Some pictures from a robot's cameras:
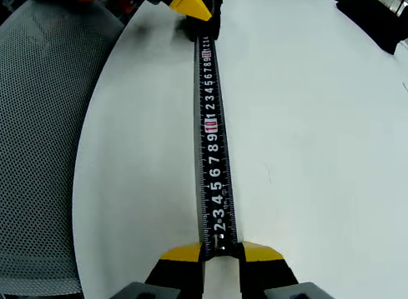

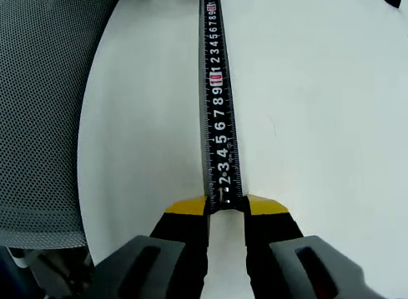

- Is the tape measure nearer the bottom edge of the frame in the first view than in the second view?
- yes
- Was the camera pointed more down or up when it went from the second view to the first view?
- up
